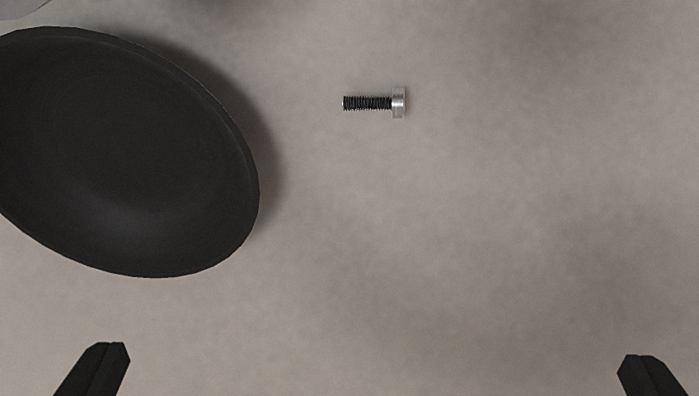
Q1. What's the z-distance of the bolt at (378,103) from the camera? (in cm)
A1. Roughly 19.0 cm

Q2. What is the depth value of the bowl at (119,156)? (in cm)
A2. Roughly 21.8 cm

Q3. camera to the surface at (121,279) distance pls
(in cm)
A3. Roughly 27.3 cm

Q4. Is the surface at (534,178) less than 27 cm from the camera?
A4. Yes

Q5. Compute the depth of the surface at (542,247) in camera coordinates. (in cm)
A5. Roughly 24.0 cm

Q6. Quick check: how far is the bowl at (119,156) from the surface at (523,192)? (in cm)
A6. Roughly 17.2 cm

